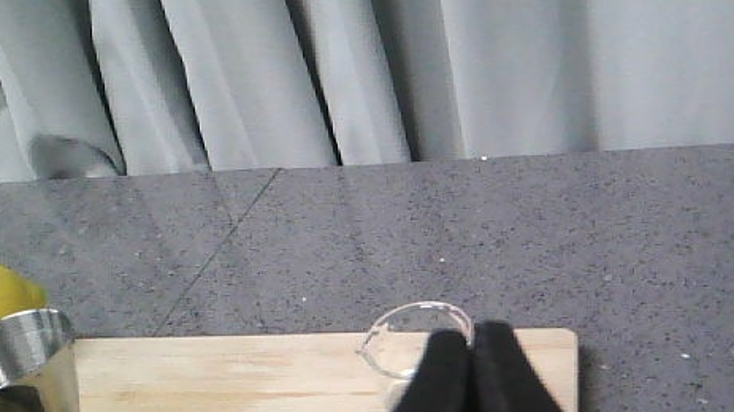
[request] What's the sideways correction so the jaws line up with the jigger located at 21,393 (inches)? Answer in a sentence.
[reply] Lining my fingers up with the jigger located at 21,393 takes a sideways move of 6.2 inches left.
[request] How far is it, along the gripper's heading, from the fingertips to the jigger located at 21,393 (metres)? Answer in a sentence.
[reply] The forward distance from the fingertips along the approach axis to the jigger located at 21,393 is 0.132 metres.
